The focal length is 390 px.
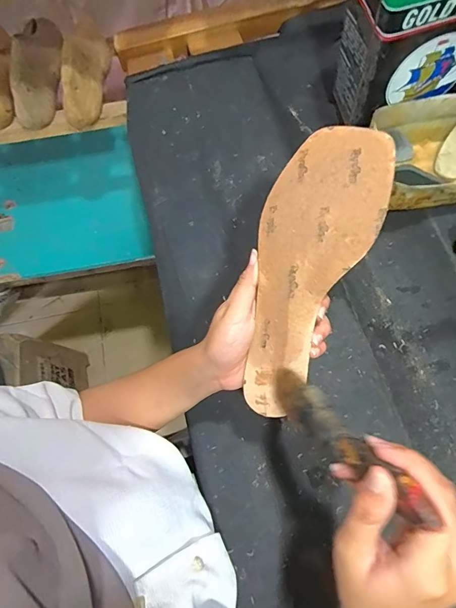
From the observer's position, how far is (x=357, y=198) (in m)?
0.290

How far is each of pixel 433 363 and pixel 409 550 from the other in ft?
1.083

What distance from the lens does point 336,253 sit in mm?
296

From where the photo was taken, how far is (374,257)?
1.758ft

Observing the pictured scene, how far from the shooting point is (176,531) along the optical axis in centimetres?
29.2

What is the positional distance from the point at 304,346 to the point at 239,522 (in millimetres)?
212

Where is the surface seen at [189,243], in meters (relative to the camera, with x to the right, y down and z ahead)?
(-0.051, -0.081, 0.519)

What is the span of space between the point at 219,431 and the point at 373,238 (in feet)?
0.870

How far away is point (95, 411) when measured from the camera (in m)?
0.371

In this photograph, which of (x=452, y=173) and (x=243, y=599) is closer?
(x=243, y=599)

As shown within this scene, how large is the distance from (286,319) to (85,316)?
1.292 meters

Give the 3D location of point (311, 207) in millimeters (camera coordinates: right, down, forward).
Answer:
(63, -72, 294)

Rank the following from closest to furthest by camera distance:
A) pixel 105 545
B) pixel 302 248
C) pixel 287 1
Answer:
pixel 105 545
pixel 302 248
pixel 287 1

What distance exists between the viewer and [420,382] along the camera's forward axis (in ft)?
1.553

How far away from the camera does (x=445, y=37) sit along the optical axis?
0.438 m

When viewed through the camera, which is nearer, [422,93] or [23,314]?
[422,93]

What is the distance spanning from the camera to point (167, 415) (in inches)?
14.39

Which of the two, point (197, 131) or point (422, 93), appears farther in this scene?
point (197, 131)

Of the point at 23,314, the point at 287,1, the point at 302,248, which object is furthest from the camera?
the point at 23,314

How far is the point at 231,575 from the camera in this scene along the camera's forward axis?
33.3cm

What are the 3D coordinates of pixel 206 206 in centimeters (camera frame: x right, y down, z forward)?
(-3.0, -13.5, 54.2)

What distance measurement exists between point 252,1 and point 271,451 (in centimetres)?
70.4

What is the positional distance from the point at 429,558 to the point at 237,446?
255mm
